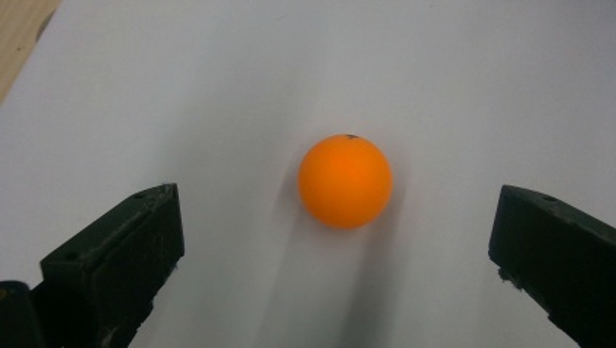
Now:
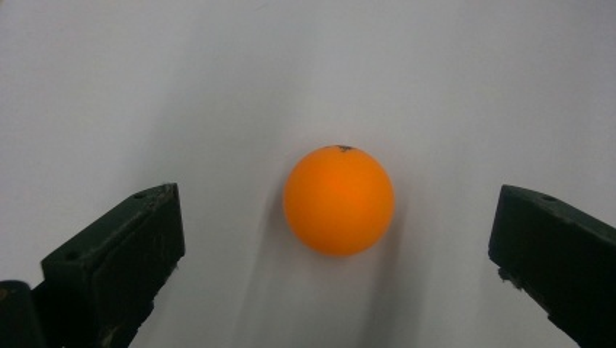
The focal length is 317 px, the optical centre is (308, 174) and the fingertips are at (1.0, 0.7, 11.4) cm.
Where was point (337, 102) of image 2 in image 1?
[347, 99]
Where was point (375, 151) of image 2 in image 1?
[378, 141]
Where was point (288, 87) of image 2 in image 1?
[302, 86]
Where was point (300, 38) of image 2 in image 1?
[314, 44]
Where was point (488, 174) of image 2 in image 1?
[486, 168]
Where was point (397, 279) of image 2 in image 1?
[393, 256]
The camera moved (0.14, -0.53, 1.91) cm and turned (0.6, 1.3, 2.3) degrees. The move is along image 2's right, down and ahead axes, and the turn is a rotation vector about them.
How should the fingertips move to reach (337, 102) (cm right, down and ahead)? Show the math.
In image 1: (347, 99)
Lens distortion: small
Without the rotation = (347, 99) rotated by (-0.6, -1.3, -2.3) degrees = (337, 101)
Shift in y = 101 - 102 = -1 px, too small to triangulate
Depth ≈ 15.5 cm
Right of the camera = (x - centre x) · depth / focal length = (337 - 308) · 15.5 / 317 = 1.4 cm
Down from the camera = (y - centre y) · depth / focal length = (102 - 174) · 15.5 / 317 = -3.5 cm
Offset = (right, down, depth) - fingertips = (1.4, -3.5, 15.5) - (1.0, 0.7, 11.4) = (0.4, -4.2, 4.1) cm
If I closed now, would that point be between the fingertips? no
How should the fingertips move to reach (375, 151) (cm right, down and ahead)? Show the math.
In image 1: (378, 141)
Lens distortion: small
Without the rotation = (378, 141) rotated by (-0.6, -1.3, -2.3) degrees = (369, 142)
Shift in y = 142 - 151 = -9 px, too small to triangulate
Depth ≈ 14.7 cm
Right of the camera = (x - centre x) · depth / focal length = (375 - 308) · 14.7 / 317 = 3.1 cm
Down from the camera = (y - centre y) · depth / focal length = (151 - 174) · 14.7 / 317 = -1.1 cm
Offset = (right, down, depth) - fingertips = (3.1, -1.1, 14.7) - (1.0, 0.7, 11.4) = (2.1, -1.8, 3.3) cm
If I closed now, would that point be between the fingertips? no
